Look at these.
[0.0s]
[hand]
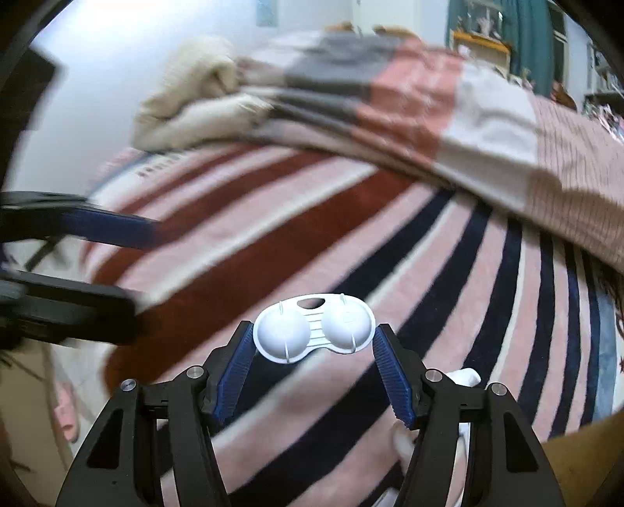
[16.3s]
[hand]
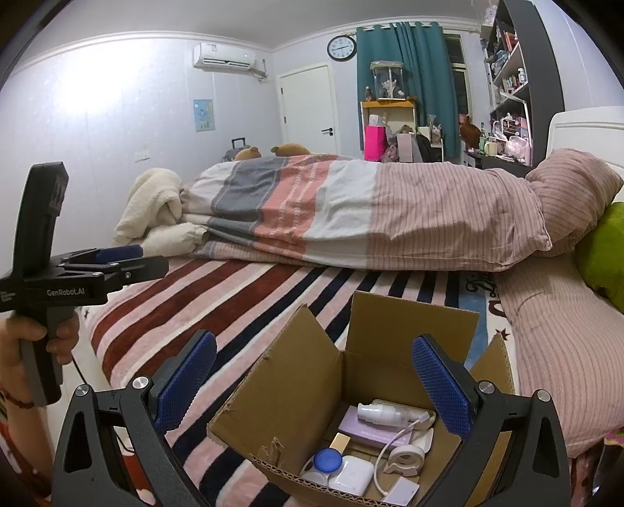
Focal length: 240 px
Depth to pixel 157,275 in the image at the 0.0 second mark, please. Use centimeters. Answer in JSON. {"answer_cm": 22.5}
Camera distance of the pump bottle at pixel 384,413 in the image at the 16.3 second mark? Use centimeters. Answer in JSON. {"answer_cm": 22.7}
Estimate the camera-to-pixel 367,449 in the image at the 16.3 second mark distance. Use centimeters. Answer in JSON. {"answer_cm": 21.7}
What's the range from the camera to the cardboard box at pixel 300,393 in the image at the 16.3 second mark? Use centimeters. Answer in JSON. {"answer_cm": 18.4}
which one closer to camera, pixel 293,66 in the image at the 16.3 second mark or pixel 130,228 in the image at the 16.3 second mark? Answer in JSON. {"answer": "pixel 130,228 in the image at the 16.3 second mark"}
